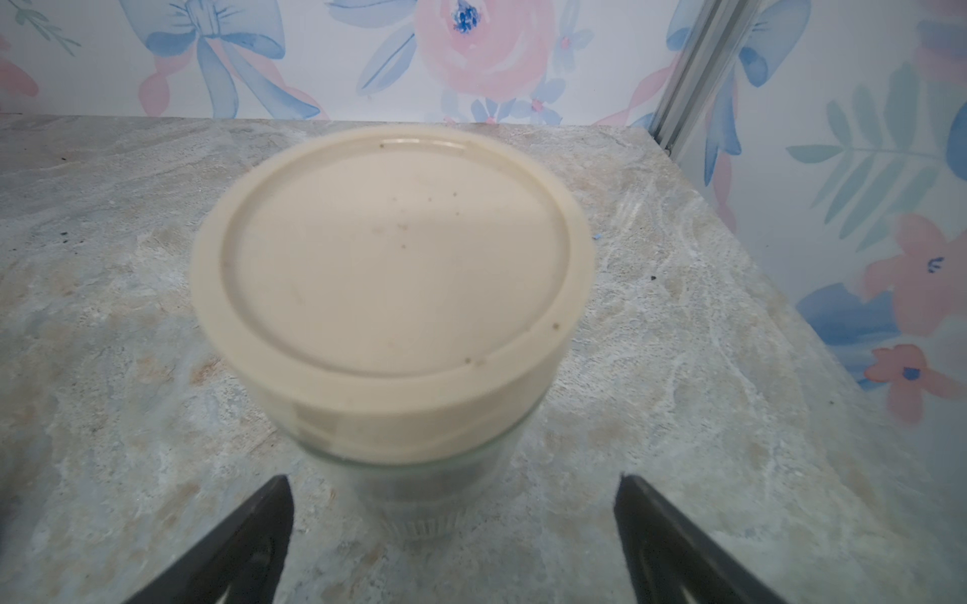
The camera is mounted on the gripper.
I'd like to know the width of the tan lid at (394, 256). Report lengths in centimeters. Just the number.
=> 7.8
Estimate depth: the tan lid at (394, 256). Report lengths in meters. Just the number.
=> 0.070
